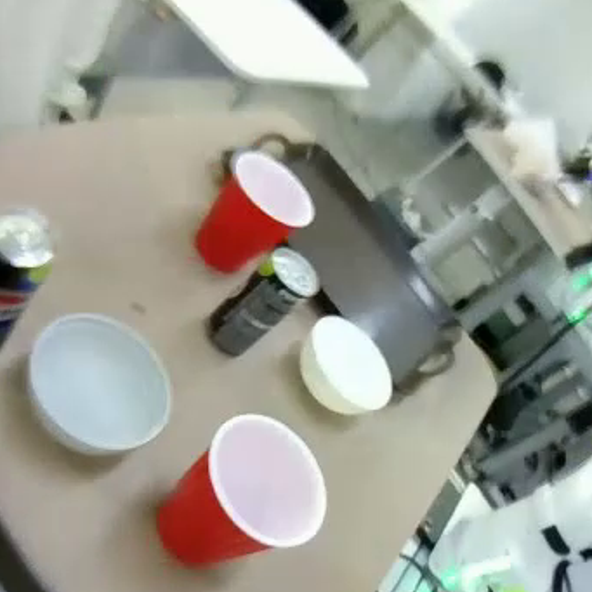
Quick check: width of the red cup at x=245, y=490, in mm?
Side to side, the width of the red cup at x=245, y=490 is about 89 mm.

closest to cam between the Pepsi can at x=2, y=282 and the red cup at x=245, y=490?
Looking at the Pepsi can at x=2, y=282 and the red cup at x=245, y=490, what sits nearer the lens is the Pepsi can.

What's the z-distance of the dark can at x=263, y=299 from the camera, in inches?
The estimated depth of the dark can at x=263, y=299 from the camera is 21.8 in.

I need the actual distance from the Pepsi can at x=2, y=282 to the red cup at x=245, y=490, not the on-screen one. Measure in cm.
A straight line from the Pepsi can at x=2, y=282 to the red cup at x=245, y=490 would be 22.8 cm long.

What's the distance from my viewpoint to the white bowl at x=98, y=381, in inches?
The camera is separated from the white bowl at x=98, y=381 by 19.5 in.

